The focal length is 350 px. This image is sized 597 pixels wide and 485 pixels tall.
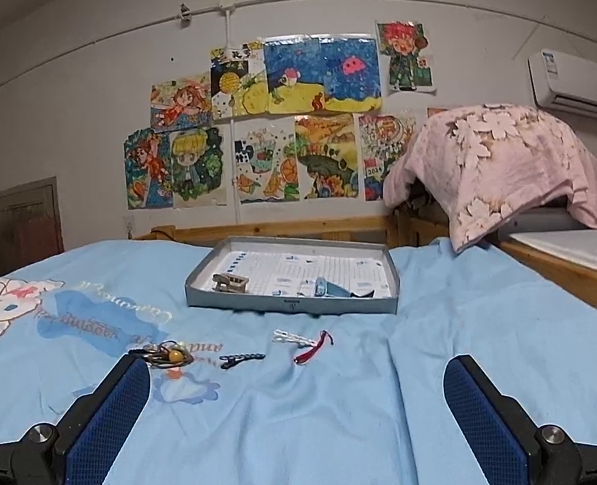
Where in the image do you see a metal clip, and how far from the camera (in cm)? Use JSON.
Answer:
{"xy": [229, 283], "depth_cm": 57.5}

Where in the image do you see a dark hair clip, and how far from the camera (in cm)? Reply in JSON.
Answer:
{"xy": [236, 359], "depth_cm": 39.1}

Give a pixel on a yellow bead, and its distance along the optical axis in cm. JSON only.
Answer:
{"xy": [171, 356], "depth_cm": 39.6}

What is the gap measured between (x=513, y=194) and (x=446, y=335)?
470 millimetres

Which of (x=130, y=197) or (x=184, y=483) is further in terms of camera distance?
(x=130, y=197)

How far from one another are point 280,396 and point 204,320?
25.9 centimetres

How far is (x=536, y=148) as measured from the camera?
2.223ft

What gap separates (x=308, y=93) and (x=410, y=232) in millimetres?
734

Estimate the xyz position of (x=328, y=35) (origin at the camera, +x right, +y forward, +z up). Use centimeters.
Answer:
(13.9, 139.9, 94.3)

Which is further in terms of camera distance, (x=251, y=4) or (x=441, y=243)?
(x=251, y=4)

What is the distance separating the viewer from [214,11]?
1.40m

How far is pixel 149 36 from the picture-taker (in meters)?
1.43

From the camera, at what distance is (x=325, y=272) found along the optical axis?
2.230ft

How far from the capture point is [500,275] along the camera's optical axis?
0.51m

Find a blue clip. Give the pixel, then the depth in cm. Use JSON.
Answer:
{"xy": [337, 288], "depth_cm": 57.0}

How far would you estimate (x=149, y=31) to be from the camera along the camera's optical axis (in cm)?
142.5

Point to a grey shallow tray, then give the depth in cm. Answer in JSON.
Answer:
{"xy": [291, 305], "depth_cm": 53.5}

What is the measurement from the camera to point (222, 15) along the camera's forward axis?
4.600 ft

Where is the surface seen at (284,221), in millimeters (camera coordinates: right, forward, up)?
(-62, 1532, 92)

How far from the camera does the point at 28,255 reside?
1642mm

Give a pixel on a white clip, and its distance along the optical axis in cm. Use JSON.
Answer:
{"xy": [291, 339], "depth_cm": 44.2}

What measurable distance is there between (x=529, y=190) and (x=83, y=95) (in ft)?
6.43

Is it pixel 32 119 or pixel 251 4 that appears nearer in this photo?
pixel 251 4
